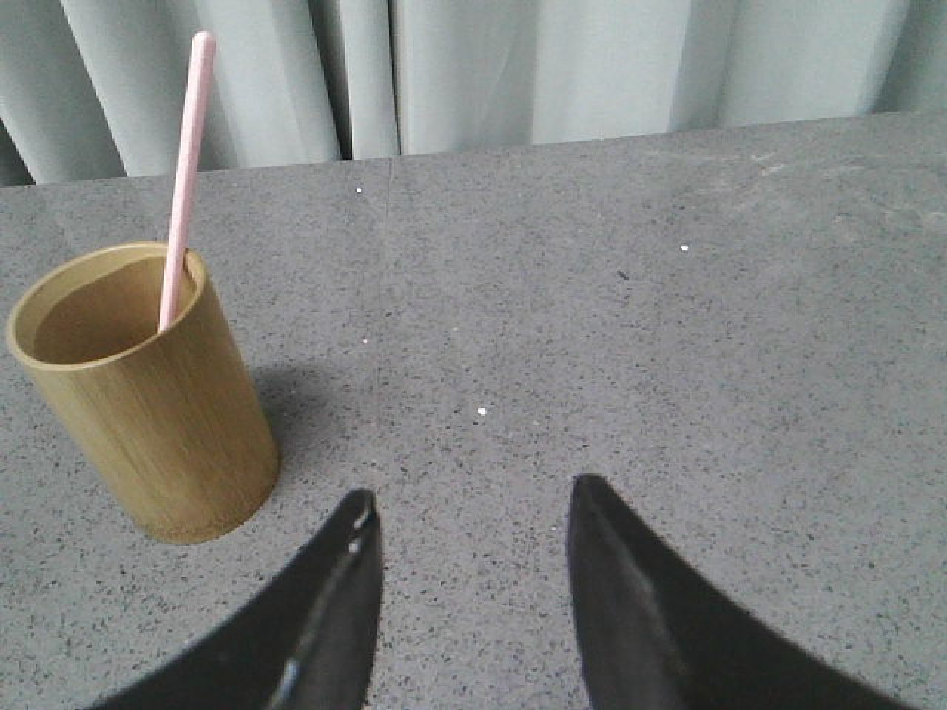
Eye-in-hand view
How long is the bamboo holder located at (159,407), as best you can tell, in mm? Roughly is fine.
146
